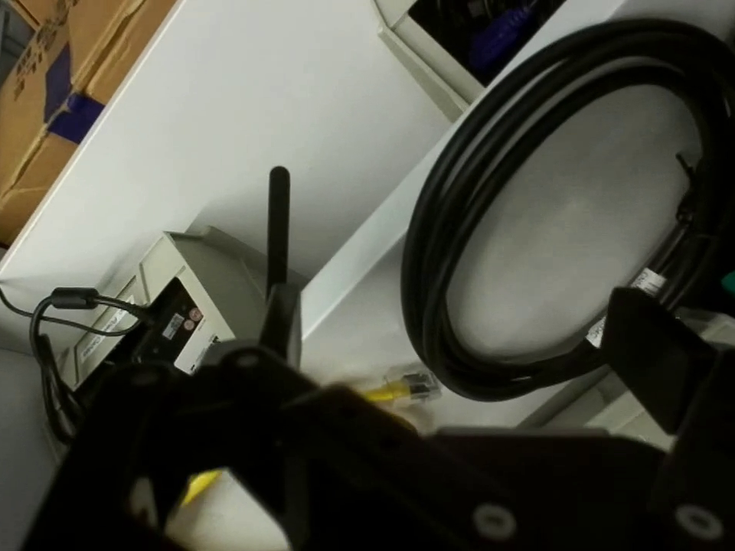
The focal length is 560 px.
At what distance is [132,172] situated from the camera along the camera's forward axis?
0.458m

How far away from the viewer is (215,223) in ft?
1.713

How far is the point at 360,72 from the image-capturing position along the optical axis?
0.483 meters

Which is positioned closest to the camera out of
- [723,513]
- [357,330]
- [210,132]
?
[723,513]

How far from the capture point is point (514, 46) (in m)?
0.403

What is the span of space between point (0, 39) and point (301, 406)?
1108mm

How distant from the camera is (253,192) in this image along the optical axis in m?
0.517

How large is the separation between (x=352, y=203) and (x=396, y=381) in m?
0.366

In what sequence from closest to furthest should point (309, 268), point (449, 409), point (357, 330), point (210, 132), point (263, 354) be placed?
point (263, 354), point (357, 330), point (449, 409), point (210, 132), point (309, 268)

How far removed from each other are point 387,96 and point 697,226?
34.0 cm

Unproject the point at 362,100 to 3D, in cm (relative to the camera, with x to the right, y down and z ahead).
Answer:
(-0.5, -15.6, 50.1)

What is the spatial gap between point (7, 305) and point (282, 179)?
1.233 feet

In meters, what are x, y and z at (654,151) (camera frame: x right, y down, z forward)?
(0.102, -0.044, 0.205)

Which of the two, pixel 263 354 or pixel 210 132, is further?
pixel 210 132

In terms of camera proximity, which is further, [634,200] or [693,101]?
[634,200]

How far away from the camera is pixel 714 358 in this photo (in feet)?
0.422

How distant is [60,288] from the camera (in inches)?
17.08

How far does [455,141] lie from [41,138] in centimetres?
49.9

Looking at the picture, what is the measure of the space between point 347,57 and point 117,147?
20.2 centimetres

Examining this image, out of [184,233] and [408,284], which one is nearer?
[408,284]

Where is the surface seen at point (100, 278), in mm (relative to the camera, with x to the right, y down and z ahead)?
(-246, 3, 508)

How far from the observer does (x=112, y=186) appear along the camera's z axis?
0.459 meters

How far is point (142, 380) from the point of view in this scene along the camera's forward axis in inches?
4.03
